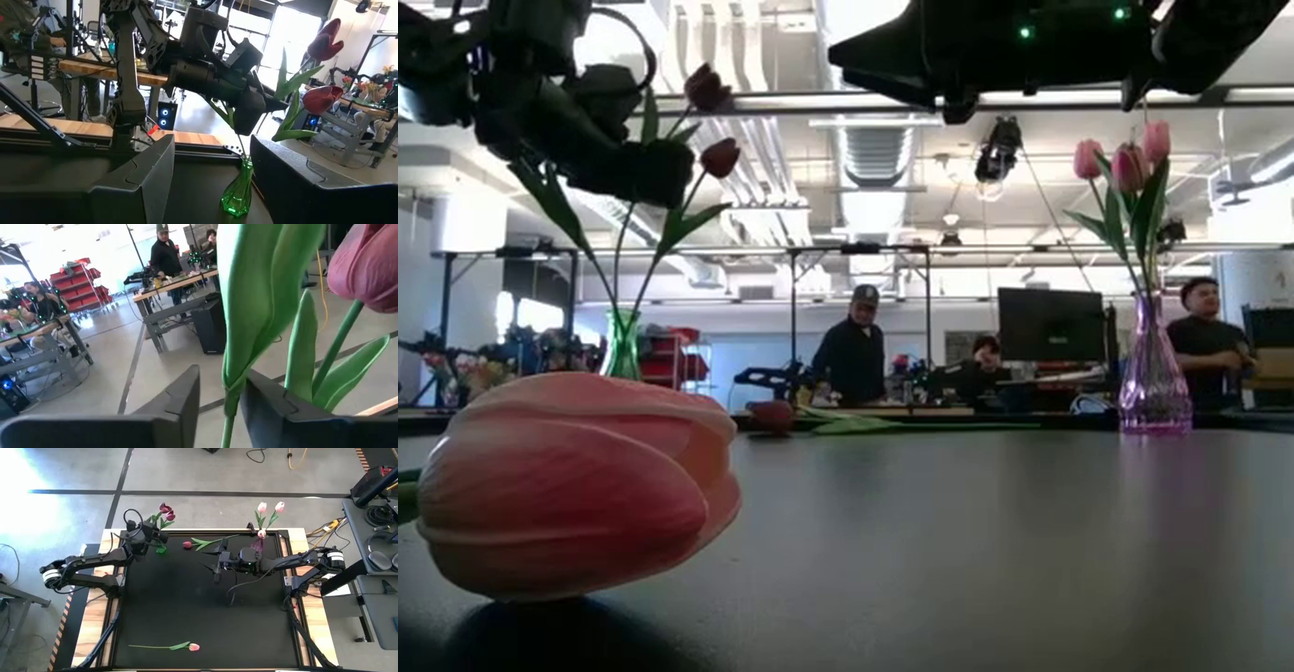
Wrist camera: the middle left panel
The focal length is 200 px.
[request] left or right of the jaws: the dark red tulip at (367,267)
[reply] Right
